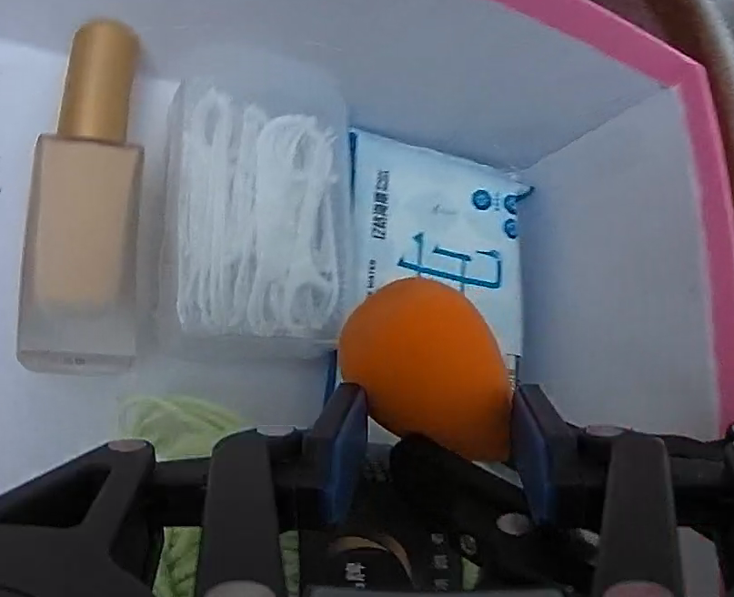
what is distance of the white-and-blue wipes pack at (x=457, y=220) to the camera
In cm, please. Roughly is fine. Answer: Roughly 24 cm.
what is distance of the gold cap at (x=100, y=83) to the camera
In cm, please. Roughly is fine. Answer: Roughly 19 cm.
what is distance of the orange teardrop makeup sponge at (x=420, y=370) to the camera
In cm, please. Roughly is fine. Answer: Roughly 16 cm.
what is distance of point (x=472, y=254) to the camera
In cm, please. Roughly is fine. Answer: Roughly 24 cm.
